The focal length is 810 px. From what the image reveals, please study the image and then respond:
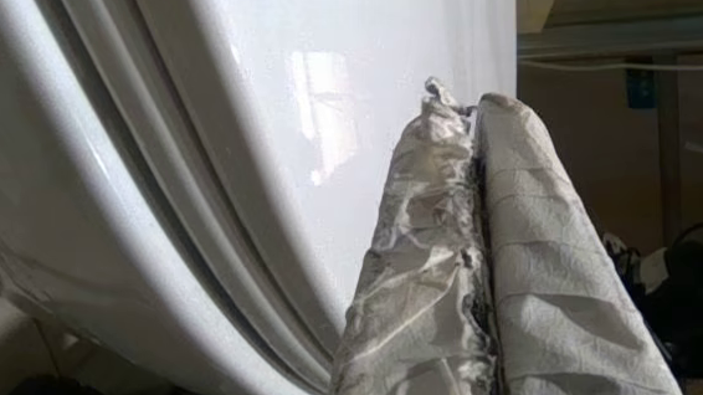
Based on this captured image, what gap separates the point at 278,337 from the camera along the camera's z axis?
24.5 cm

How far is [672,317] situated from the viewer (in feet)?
2.404

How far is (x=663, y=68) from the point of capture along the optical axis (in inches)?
52.07

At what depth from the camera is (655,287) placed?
2.423ft

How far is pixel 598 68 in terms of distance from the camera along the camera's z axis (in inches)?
53.81

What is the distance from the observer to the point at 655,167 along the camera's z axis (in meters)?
1.406

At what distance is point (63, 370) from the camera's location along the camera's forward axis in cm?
74.9

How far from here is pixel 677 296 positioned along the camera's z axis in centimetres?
72.6
